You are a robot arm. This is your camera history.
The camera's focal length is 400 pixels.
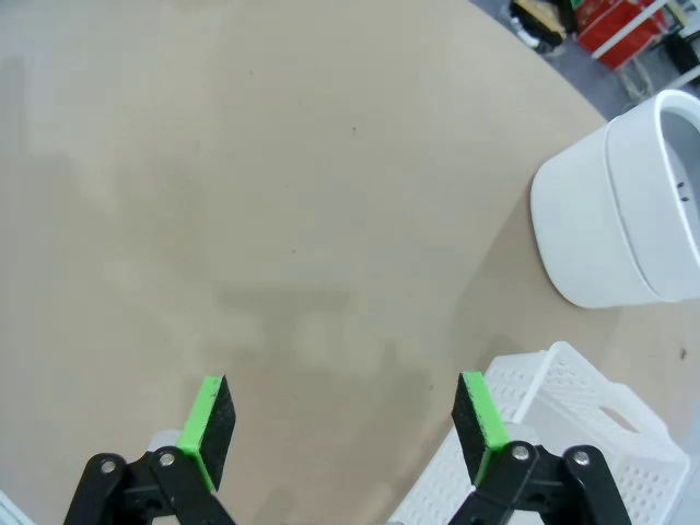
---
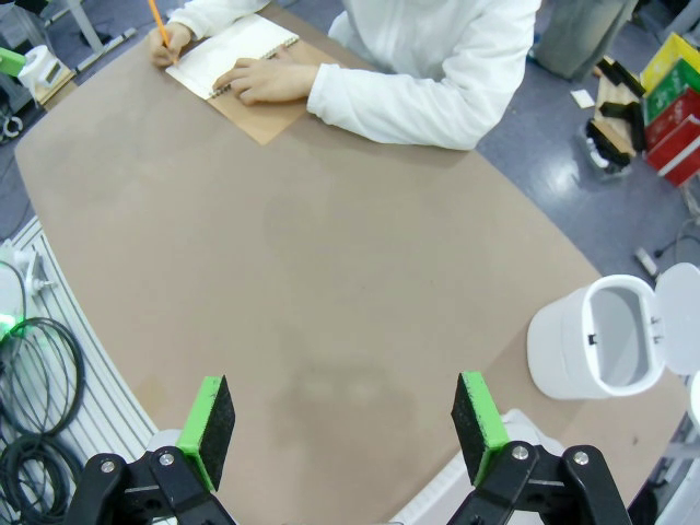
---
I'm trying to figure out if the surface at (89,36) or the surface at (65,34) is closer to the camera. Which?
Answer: The surface at (89,36)
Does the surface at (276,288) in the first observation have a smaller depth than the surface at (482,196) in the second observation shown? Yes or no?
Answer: Yes
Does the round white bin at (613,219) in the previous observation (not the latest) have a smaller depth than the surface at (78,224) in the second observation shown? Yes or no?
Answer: Yes
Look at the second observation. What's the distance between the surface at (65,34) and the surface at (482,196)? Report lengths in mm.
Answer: Roughly 2961 mm
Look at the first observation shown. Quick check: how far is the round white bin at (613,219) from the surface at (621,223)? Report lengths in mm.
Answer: Roughly 7 mm
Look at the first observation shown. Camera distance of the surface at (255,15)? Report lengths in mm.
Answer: Roughly 267 mm
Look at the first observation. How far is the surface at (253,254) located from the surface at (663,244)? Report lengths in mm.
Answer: Roughly 247 mm
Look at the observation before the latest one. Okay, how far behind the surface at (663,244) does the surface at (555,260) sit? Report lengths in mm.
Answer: Roughly 96 mm
